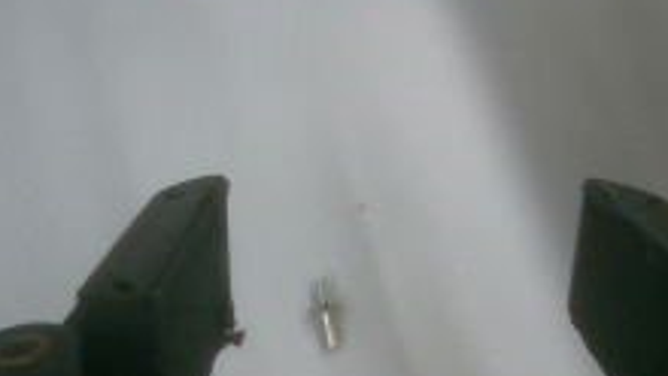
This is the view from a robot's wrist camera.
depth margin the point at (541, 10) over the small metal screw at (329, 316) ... 2.8 cm
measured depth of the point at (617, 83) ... 19.1 cm
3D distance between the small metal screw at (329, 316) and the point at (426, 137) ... 5.6 cm
